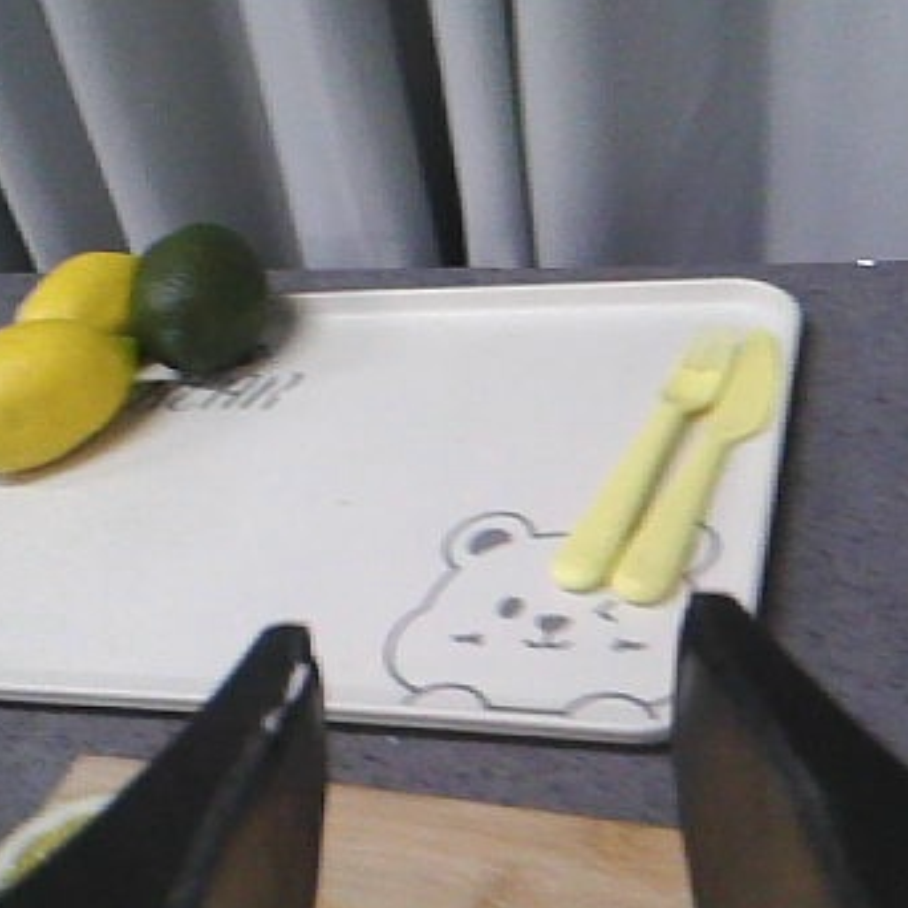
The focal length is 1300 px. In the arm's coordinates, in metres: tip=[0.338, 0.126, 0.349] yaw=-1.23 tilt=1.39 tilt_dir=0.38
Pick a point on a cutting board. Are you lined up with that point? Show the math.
Cutting board: pixel (519, 898)
Where the gripper would land if it went straight down: below the image
Error right in the image ≈ -0.045 m
Error up in the image ≈ 0.143 m
Image right, in the arm's axes = (cos(yaw), sin(yaw)) = (cos(-1.23), sin(-1.23)) = (0.334, -0.942)
Image up, in the arm's axes = (-sin(yaw), cos(yaw)) = (0.942, 0.334)
Move = error right * image right + error up * image up = -0.045 * (0.334, -0.942) + 0.143 * (0.942, 0.334) = (0.120, 0.090) m
Goal = tip + move = (0.338, 0.126) + (0.120, 0.090) = (0.458, 0.216) m
Length of the move = sqrt(0.120^2 + 0.090^2) = 0.150 m
Lined up (within 0.02 m)? 0.150 >= 0.02, so no
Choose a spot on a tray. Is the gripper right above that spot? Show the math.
Tray: pixel (333, 489)
Where the gripper would land if it went straight down: below the image
Error right in the image ≈ -0.121 m
Error up in the image ≈ 0.353 m
Image right, in the arm's axes = (cos(yaw), sin(yaw)) = (cos(-1.23), sin(-1.23)) = (0.334, -0.942)
Image up, in the arm's axes = (-sin(yaw), cos(yaw)) = (0.942, 0.334)
Move = error right * image right + error up * image up = -0.121 * (0.334, -0.942) + 0.353 * (0.942, 0.334) = (0.292, 0.232) m
Goal = tip + move = (0.338, 0.126) + (0.292, 0.232) = (0.630, 0.358) m
Length of the move = sqrt(0.292^2 + 0.232^2) = 0.373 m
Lined up (within 0.02 m)? 0.373 >= 0.02, so no
